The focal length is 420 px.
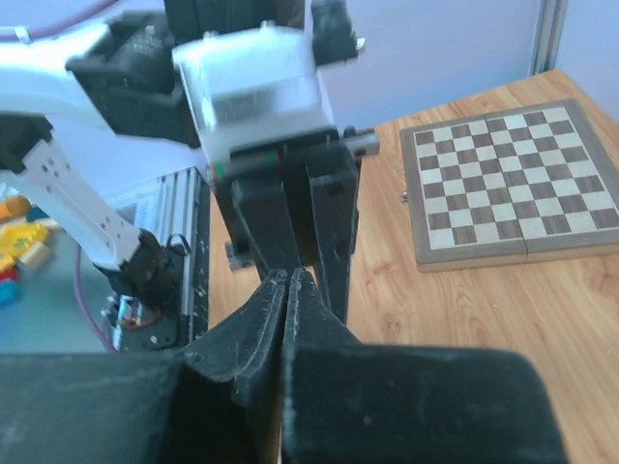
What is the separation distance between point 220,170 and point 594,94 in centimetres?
76.0

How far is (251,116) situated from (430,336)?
1.501 ft

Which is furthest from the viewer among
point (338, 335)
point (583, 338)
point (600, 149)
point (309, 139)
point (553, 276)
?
point (600, 149)

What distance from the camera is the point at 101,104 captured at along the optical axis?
27.1 cm

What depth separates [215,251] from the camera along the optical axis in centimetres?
73.8

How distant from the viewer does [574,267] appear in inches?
21.47

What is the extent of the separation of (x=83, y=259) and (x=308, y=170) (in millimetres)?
776

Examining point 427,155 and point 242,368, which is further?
point 427,155

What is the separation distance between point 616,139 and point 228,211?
2.276 ft

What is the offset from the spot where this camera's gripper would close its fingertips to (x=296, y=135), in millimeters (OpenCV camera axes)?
(3, -58, 28)

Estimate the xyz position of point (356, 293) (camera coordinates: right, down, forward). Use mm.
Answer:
(69, 90, 611)

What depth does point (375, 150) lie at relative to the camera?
7.66 inches

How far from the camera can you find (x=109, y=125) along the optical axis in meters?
0.284

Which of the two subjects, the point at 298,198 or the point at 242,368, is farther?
the point at 298,198

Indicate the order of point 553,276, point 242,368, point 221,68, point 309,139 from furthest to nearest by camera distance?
point 553,276 > point 309,139 > point 221,68 > point 242,368

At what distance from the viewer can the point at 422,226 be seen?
0.618 m

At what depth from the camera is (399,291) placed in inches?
23.36

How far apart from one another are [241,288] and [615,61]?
67.1 cm

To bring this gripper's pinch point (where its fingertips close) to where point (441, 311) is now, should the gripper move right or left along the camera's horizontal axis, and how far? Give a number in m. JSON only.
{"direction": "right", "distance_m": 0.185}

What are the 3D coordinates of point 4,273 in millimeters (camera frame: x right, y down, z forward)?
(-621, 84, 826)

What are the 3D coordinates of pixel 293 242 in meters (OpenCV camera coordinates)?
(-0.007, 0.005, 0.194)

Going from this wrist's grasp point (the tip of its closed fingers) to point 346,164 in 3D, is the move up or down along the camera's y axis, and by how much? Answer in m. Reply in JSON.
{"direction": "up", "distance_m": 0.046}

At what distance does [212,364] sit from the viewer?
68 millimetres

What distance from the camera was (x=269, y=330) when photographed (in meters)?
0.091

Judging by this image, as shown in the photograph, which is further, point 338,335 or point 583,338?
point 583,338

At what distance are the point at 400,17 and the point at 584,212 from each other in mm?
426

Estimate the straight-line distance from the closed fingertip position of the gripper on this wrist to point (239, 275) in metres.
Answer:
0.553
